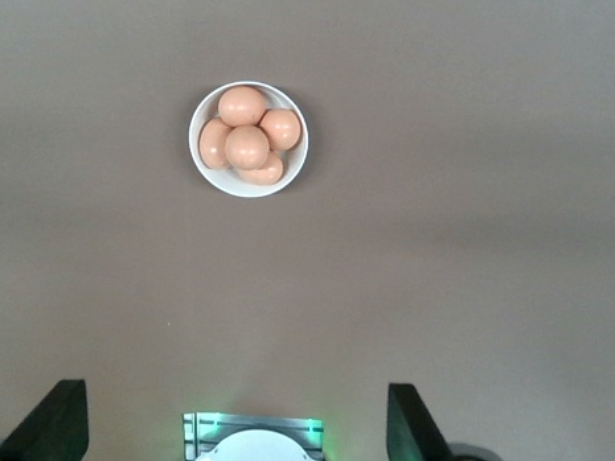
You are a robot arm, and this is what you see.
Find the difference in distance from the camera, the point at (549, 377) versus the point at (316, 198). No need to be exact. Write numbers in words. Four inches
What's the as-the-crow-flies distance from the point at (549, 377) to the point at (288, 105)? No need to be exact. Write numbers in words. Nineteen inches
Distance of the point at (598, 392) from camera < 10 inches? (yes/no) No
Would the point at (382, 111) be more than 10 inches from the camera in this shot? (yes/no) Yes
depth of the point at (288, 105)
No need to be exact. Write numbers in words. Twenty inches
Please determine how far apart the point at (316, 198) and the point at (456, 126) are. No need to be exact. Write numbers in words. Seven inches
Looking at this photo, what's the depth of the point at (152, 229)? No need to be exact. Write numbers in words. Twenty-four inches
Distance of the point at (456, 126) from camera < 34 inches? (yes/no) Yes
